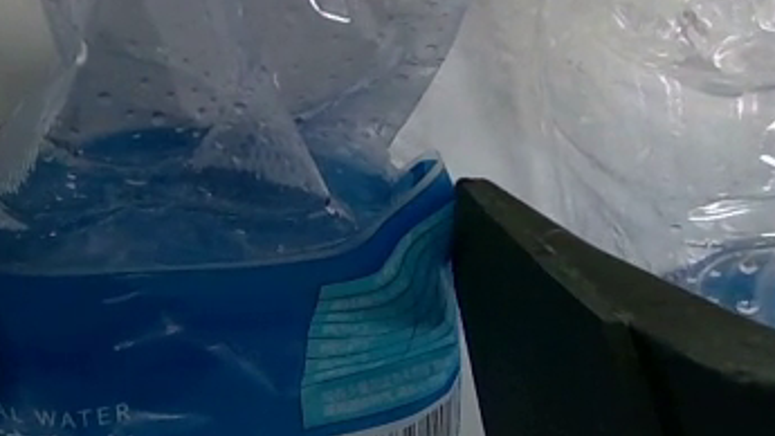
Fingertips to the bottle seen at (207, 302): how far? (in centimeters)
4cm.
